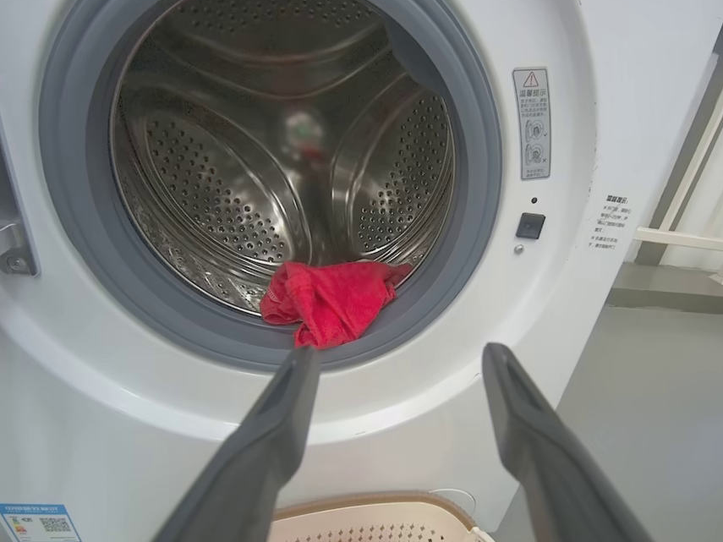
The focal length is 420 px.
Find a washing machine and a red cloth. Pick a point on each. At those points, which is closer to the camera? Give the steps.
Washing machine: at (412, 172), depth ≈ 68.4 cm
Red cloth: at (333, 297), depth ≈ 39.1 cm
Comparison: 39.1 < 68.4
Closer: red cloth
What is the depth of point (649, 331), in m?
1.368
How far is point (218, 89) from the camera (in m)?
0.565
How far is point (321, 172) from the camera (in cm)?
64.1
